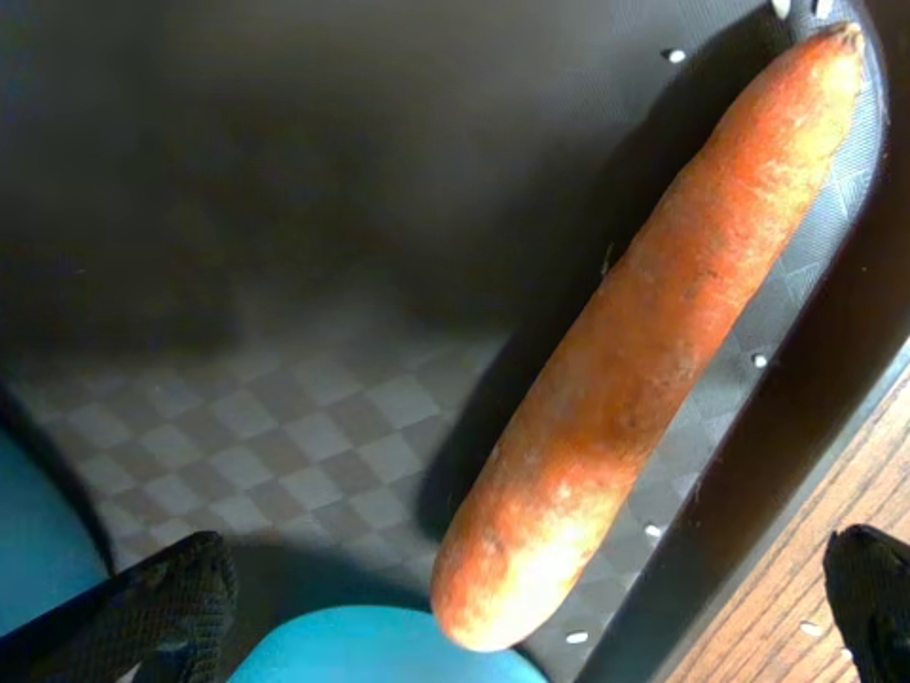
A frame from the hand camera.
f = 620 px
### Tell me whether the orange carrot located at <660, 342> is left or right of the end effector.
Right, judging by the image.

### Measure how far the brown tray located at <300, 226> sits above or below the gripper's centerline in the wrist view.
Looks like 4.1 centimetres up.

### Should the end effector go left or right so it's aligned with the brown tray located at <300, 226>?
Left for the brown tray located at <300, 226>.

### Going 3 centimetres along the direction the fingers point: short of the brown tray located at <300, 226> still?
yes

